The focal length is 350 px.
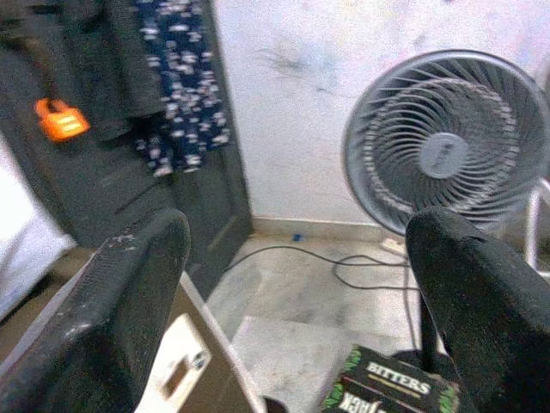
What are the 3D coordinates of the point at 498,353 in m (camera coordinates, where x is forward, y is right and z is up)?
(0.063, 0.040, -0.027)

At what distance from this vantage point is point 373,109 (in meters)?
0.468

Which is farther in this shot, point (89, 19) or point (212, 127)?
point (212, 127)

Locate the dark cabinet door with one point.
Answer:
(102, 173)

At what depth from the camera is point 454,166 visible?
1.499 ft

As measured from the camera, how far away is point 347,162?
1.619ft

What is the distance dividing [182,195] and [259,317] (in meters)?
0.447

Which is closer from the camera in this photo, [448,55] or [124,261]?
[124,261]

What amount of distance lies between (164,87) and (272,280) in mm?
734

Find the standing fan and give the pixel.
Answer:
(447, 146)

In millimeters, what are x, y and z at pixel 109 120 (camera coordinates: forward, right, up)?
(750, -363, 187)

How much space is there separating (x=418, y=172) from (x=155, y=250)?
1.514ft

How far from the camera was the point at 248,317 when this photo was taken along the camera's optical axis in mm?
1096

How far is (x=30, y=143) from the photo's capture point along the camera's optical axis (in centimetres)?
60.9

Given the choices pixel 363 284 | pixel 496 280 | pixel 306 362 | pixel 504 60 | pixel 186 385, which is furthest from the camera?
pixel 363 284

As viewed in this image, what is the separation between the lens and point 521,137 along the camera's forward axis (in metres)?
0.436

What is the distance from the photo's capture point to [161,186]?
3.121ft

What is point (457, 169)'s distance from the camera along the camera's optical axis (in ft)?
1.500

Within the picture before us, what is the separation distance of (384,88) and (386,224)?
0.189 m
